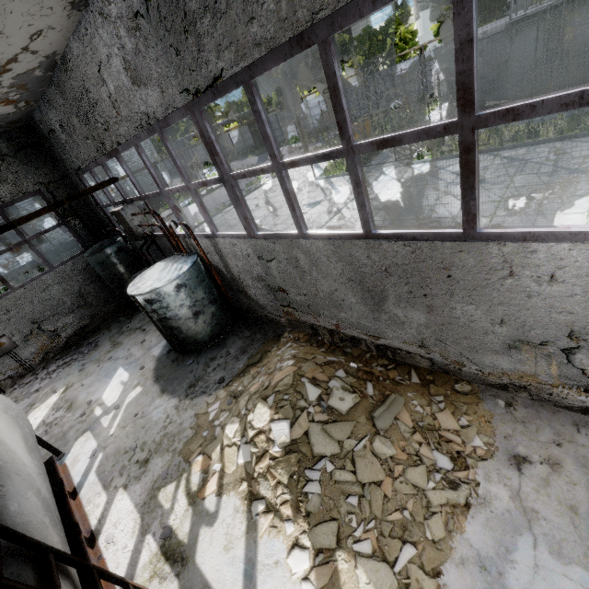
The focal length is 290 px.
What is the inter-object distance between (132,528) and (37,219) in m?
33.6

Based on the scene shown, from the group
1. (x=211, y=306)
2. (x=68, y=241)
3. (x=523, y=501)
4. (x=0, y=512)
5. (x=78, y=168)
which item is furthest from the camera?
(x=68, y=241)

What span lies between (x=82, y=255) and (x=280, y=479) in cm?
1156

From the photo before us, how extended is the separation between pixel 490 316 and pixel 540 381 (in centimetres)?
120

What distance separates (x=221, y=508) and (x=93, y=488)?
9.87 ft

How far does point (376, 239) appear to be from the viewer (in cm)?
420

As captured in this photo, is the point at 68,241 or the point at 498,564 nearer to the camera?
the point at 498,564

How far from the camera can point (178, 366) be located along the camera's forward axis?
25.9ft

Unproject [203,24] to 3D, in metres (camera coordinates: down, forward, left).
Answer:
(-3.42, 3.73, 1.15)

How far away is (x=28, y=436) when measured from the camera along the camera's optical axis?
5.00 meters

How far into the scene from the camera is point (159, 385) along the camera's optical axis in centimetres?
753

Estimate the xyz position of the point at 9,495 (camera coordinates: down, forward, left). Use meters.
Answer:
(2.24, 3.28, 3.17)

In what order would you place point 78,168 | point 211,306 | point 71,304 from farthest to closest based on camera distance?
1. point 71,304
2. point 78,168
3. point 211,306

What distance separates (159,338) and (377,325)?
7.20 m

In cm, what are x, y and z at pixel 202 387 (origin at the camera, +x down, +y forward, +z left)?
(218, 689, 214)

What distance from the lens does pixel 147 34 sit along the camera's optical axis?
14.4 ft

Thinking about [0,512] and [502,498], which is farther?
[502,498]

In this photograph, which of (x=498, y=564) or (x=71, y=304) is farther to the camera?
(x=71, y=304)

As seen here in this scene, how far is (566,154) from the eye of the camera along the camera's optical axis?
10.1 m

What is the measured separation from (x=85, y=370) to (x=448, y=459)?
10.4m

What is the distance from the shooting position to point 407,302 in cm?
455

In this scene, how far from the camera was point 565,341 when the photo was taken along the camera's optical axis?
3.44m

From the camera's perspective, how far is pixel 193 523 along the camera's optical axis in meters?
4.52
